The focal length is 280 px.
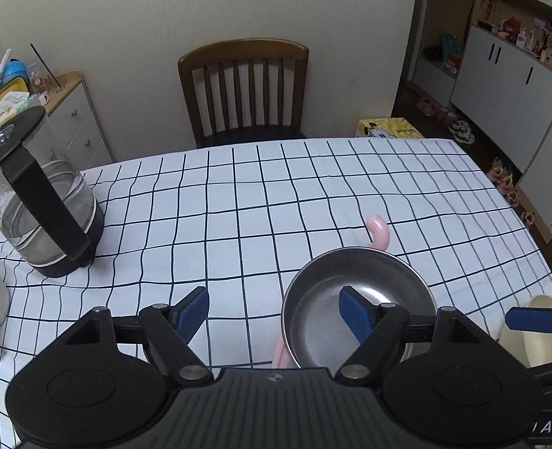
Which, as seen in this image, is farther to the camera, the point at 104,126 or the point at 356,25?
the point at 104,126

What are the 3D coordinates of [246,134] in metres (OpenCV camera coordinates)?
(-0.114, -0.350, 1.031)

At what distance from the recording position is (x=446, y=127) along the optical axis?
1972 millimetres

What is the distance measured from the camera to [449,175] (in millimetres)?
403

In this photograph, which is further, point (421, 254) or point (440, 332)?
point (421, 254)

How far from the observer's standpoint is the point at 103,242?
0.31m

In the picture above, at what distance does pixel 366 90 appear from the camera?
1.04 metres

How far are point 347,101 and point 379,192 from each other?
87.1cm

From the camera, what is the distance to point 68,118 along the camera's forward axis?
676 millimetres

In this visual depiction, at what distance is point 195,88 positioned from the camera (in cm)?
88.4

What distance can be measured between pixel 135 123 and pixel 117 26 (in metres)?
0.42

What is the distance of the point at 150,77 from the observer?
0.84 meters

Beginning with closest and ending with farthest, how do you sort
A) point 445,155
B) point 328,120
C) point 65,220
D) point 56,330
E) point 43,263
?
1. point 65,220
2. point 56,330
3. point 43,263
4. point 445,155
5. point 328,120

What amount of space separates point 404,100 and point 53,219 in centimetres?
277.4

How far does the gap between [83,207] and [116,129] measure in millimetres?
887

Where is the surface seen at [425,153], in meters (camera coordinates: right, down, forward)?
(0.272, -0.128, 0.436)

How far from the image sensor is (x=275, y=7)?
731 mm

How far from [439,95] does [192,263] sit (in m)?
2.79

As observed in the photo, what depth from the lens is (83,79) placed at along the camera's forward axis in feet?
2.43

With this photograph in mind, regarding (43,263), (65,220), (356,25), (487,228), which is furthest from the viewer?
(356,25)

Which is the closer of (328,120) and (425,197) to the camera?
(425,197)

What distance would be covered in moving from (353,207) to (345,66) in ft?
2.85

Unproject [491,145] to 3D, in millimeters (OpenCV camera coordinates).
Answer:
(1813, -662, 1719)
